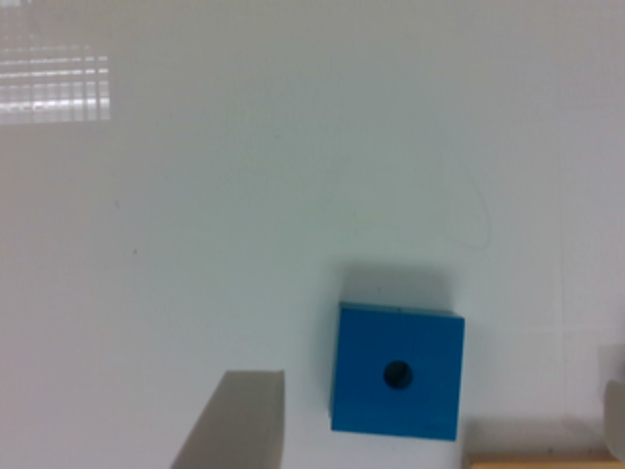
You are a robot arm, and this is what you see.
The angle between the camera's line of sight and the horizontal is 88 degrees.
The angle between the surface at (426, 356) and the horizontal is 3 degrees.
